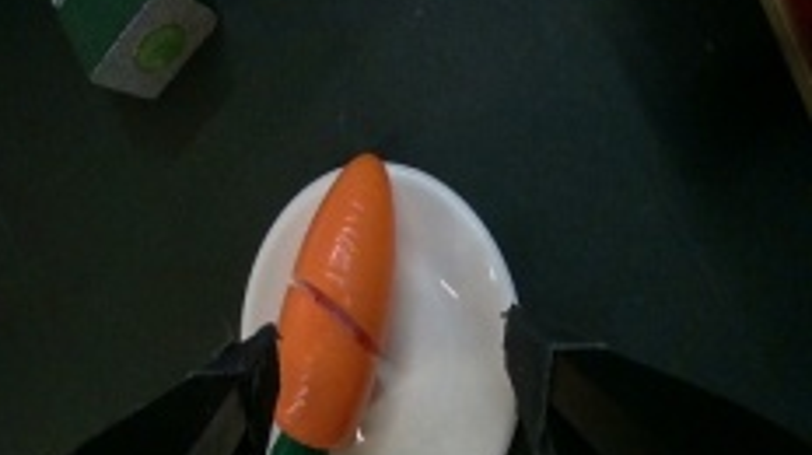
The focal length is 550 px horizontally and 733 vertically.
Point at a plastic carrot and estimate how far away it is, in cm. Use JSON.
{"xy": [334, 320], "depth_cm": 18.2}
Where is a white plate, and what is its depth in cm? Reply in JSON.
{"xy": [439, 421], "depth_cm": 20.5}
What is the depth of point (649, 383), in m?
0.10
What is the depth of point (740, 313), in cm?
18.0
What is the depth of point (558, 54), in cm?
19.3
